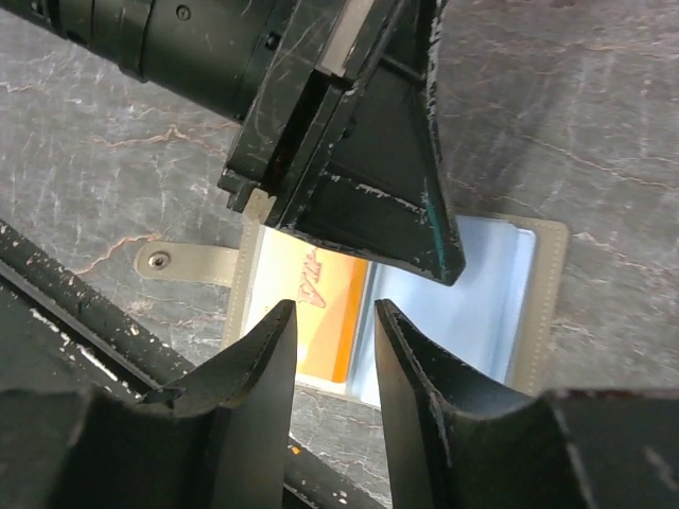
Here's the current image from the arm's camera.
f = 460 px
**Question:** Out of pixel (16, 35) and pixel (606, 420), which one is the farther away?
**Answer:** That's pixel (16, 35).

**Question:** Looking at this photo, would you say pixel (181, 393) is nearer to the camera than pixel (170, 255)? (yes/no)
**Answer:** yes

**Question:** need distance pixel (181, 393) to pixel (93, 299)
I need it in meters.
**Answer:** Roughly 0.248 m.

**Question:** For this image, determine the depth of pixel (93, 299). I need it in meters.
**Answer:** It's about 0.286 m away.

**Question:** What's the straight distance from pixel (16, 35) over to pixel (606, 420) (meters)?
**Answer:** My estimate is 0.407 m.

